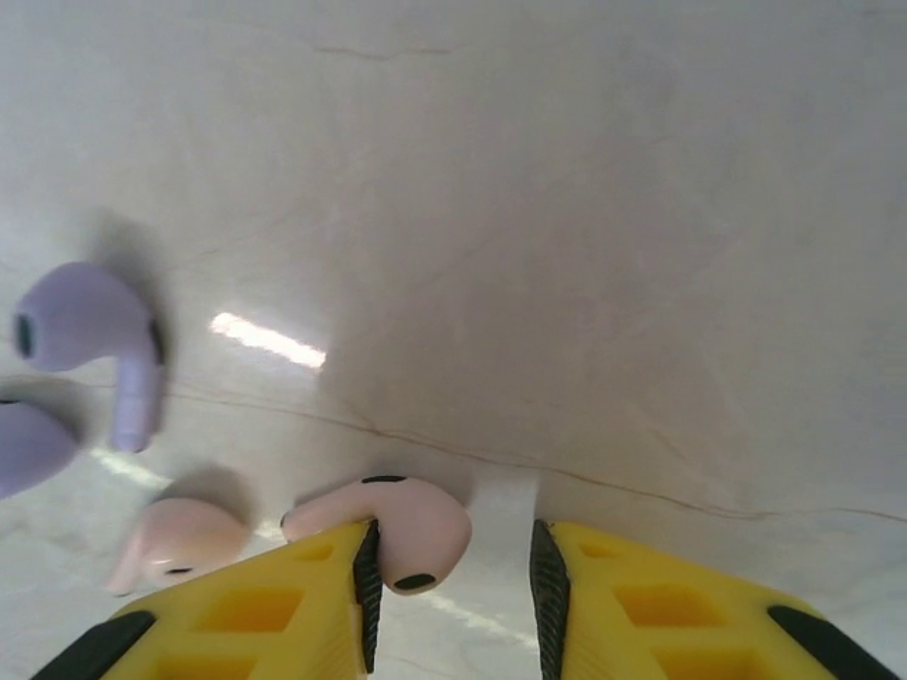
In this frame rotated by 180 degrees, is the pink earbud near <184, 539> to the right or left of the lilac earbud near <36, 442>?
Left

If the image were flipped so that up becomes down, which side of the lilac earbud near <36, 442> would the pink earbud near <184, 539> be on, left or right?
Right

